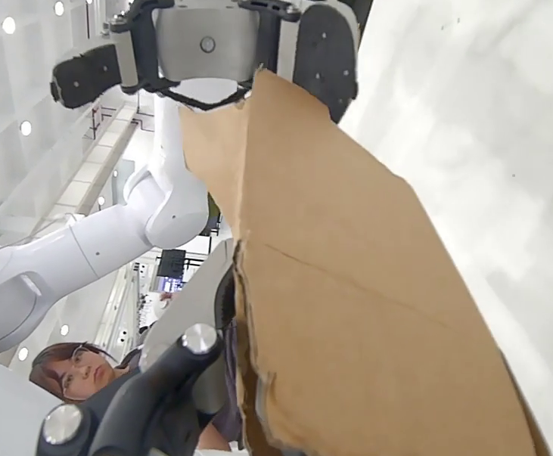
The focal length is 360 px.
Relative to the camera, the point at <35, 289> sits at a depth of 471 mm.
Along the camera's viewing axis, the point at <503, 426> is 73 mm out.
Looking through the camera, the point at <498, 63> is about 270 mm away.
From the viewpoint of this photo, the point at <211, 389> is 80 mm away.
